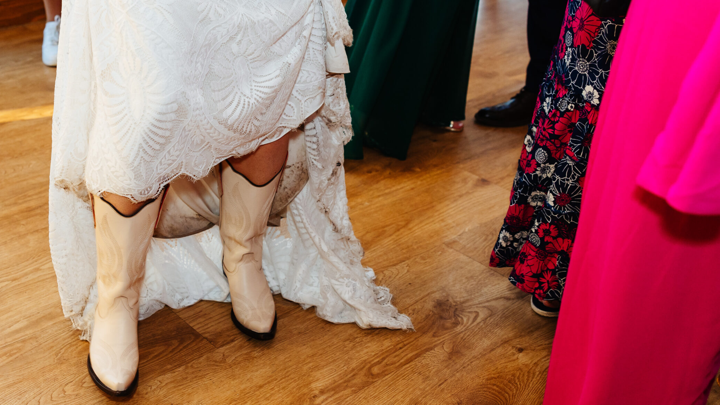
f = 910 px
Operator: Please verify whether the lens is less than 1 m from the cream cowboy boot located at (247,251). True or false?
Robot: false
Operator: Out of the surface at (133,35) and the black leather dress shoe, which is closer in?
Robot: surface at (133,35)
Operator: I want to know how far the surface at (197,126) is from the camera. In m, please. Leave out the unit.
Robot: 1.68
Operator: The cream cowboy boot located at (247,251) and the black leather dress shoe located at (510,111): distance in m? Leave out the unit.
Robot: 1.31
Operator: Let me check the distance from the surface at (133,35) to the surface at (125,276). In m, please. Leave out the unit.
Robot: 0.49
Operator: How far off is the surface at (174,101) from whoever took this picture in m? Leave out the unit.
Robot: 1.63
